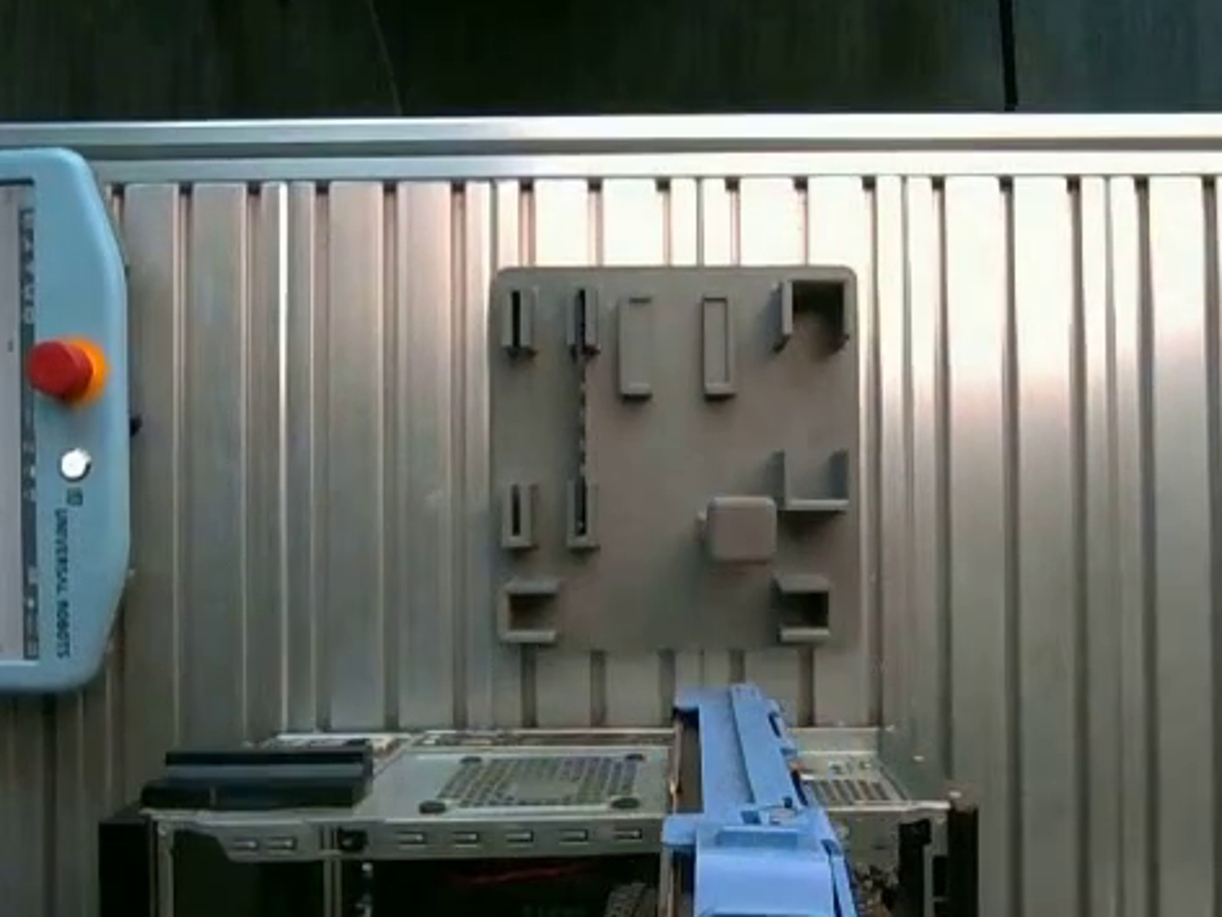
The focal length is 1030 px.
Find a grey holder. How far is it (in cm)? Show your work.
Position in the image: (674, 405)
Edge pixels: (672, 269), (678, 645)
Size in the image = sqrt((678 - 672)**2 + (645 - 269)**2) = 376 px
True size ~ 21.3 cm
Depth = focal length * true size / size in the image = 1030 * 21.3 / 376 = 58.3 cm
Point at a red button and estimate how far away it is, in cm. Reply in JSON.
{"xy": [58, 366], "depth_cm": 52.8}
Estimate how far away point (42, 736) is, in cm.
58.4
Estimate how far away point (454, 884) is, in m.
0.567
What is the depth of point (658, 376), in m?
0.579
